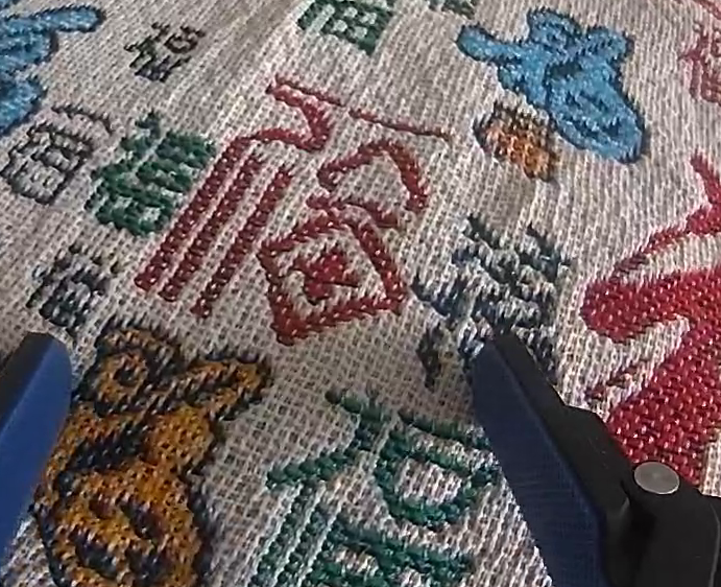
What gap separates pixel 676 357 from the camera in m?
0.133

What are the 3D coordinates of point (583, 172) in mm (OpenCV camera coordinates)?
(57, -29, 156)

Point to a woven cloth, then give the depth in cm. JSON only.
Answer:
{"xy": [379, 215], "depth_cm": 14.2}

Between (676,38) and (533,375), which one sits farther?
(676,38)

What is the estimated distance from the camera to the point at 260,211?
140mm

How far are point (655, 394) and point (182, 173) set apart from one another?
11.7cm

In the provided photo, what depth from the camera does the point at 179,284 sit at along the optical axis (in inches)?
5.03

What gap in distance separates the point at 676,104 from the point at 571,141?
4.6 centimetres

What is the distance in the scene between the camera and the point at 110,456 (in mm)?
110

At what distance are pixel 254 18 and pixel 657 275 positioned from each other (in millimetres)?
128

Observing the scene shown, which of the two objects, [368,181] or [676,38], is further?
[676,38]

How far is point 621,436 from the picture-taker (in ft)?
0.409

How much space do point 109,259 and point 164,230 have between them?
0.014m

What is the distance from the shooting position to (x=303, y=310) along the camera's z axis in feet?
0.421

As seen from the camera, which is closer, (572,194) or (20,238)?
(20,238)

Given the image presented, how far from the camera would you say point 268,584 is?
0.337 feet

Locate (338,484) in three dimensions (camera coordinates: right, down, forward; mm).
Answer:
(-3, 35, 113)

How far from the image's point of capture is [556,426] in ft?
0.300
